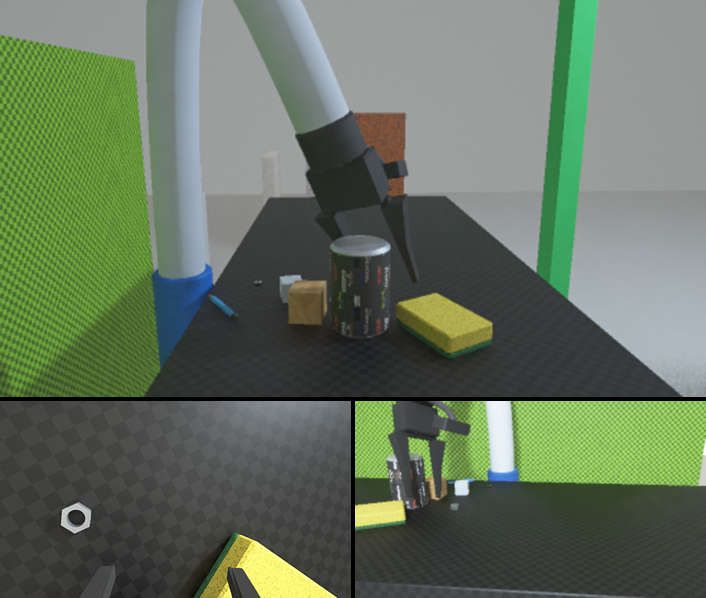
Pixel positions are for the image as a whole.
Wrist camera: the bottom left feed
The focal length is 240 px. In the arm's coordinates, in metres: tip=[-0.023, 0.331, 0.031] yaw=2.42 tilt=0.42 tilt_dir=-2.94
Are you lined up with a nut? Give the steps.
Nut: at (72, 525)
Where the gripper would land: (158, 553)
Offset right in the picture ≈ -0.057 m
Offset up in the picture ≈ 0.023 m
Picture right, in the arm's axes = (cos(yaw), sin(yaw)) = (cos(2.42), sin(2.42)) = (-0.751, 0.661)
Picture up, in the arm's axes = (-sin(yaw), cos(yaw)) = (-0.661, -0.751)
Move = offset right × picture right + offset up × picture up = -0.057 × (-0.751, 0.661) + 0.023 × (-0.661, -0.751) = (0.028, -0.055) m
New position = tip + move = (-0.023, 0.331) + (0.028, -0.055) = (0.005, 0.276) m
Length of the move = √(0.028² + (-0.055)²) = 0.062 m
Lined up (within 0.02 m)? 0.062 ≥ 0.02, so no
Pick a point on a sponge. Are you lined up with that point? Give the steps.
Sponge: at (278, 591)
Where the gripper would land: (158, 553)
Offset right in the picture ≈ 0.080 m
Offset up in the picture ≈ -0.024 m
Picture right, in the arm's axes = (cos(yaw), sin(yaw)) = (cos(2.42), sin(2.42)) = (-0.751, 0.661)
Picture up, in the arm's axes = (-sin(yaw), cos(yaw)) = (-0.661, -0.751)
Move = offset right × picture right + offset up × picture up = 0.080 × (-0.751, 0.661) + (-0.024) × (-0.661, -0.751) = (-0.044, 0.071) m
New position = tip + move = (-0.023, 0.331) + (-0.044, 0.071) = (-0.067, 0.402) m
Length of the move = √((-0.044)² + 0.071²) = 0.084 m
Lined up (within 0.02 m)? 0.084 ≥ 0.02, so no
